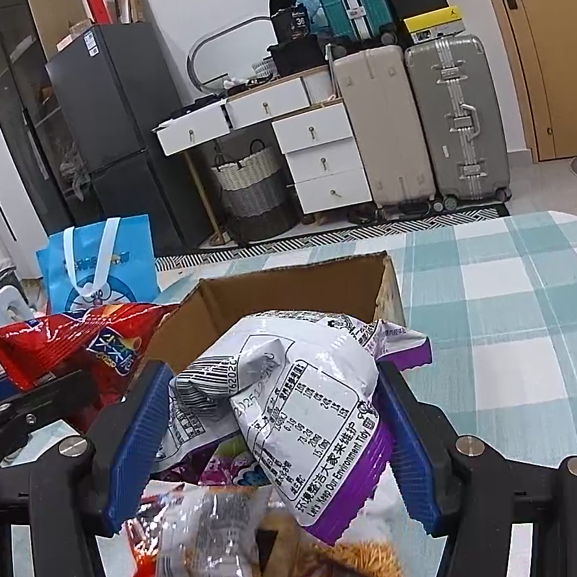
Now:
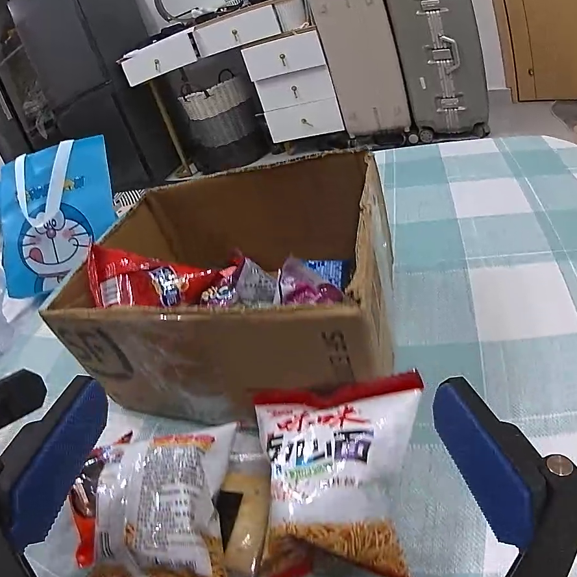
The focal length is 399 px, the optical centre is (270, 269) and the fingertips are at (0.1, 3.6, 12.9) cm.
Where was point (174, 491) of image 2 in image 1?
[225, 525]
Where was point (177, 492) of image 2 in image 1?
[228, 526]
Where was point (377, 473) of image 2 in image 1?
[381, 507]
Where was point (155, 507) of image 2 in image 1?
[210, 537]
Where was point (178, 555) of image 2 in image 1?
[227, 573]
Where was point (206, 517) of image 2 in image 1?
[249, 546]
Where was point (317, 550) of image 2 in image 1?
[335, 566]
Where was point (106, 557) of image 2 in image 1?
out of view
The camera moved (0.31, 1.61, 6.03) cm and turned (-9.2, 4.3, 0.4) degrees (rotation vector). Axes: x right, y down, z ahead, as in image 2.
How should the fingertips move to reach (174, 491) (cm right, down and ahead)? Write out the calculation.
Same point in image 1: (225, 525)
Lens distortion: too large to triangulate
Depth ≈ 15.6 cm
Right of the camera ≈ -4.3 cm
Down from the camera ≈ 10.0 cm
From the fingertips = (right, down, depth) - fingertips = (-4.3, 10.0, 15.6) - (0.1, 3.6, 12.9) = (-4.4, 6.4, 2.7) cm
If I closed now, would that point be between the fingertips? no
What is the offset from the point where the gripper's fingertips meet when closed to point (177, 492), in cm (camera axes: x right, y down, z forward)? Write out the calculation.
Same point in image 1: (228, 526)
Lens distortion: too large to triangulate
Depth ≈ 15.5 cm
Right of the camera ≈ -4.1 cm
Down from the camera ≈ 10.0 cm
From the fingertips = (right, down, depth) - fingertips = (-4.1, 10.0, 15.5) - (0.1, 3.6, 12.9) = (-4.2, 6.4, 2.6) cm
If I closed now, would that point be between the fingertips? no
